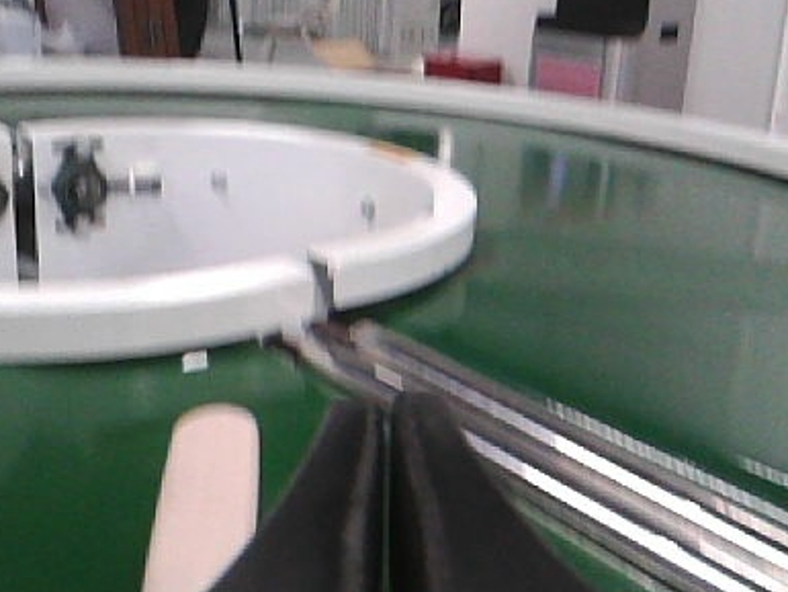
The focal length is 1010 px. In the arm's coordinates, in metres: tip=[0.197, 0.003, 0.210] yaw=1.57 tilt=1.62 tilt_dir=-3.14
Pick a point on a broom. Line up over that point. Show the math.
Broom: at (199, 519)
Where the gripper would land: below the image
Gap right in the image ~ -0.054 m
Gap up in the image ~ 0.213 m
Image right, in the arm's axes = (cos(yaw), sin(yaw)) = (cos(1.57), sin(1.57)) = (0.001, 1.000)
Image up, in the arm's axes = (-sin(yaw), cos(yaw)) = (-1.000, 0.001)
Move = gap right * image right + gap up * image up = -0.054 * (0.001, 1.000) + 0.213 * (-1.000, 0.001) = (-0.213, -0.054) m
New position = tip + move = (0.197, 0.003) + (-0.213, -0.054) = (-0.016, -0.051) m
Length of the move = sqrt((-0.213)**2 + (-0.054)**2) = 0.220 m
Lined up to begin with (within 0.02 m)? 0.220 >= 0.02, so no
